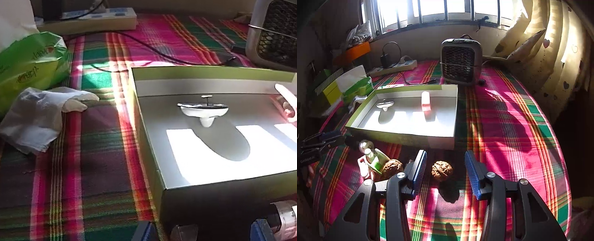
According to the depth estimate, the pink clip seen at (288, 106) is 25 cm from the camera.
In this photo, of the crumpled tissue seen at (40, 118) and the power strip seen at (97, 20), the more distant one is the power strip.
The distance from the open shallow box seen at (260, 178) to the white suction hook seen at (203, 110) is 9 cm.
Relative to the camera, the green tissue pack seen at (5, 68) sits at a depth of 23 cm.
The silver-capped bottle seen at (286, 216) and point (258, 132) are 11 cm apart.
